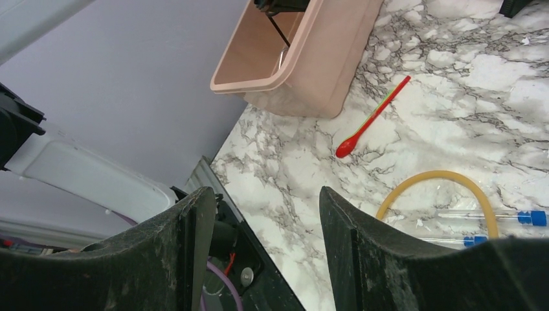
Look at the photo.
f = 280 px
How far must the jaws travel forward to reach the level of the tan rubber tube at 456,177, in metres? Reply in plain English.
The axial distance from the jaws to the tan rubber tube at 456,177 is 0.084 m.
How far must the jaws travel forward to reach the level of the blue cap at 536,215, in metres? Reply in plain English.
The axial distance from the jaws to the blue cap at 536,215 is 0.030 m.
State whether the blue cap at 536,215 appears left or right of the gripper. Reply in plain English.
With respect to the fingers, the blue cap at 536,215 is located on the right.
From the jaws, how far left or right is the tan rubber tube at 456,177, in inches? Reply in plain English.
The off-center distance of the tan rubber tube at 456,177 from the gripper centerline is 7.4 in to the right.
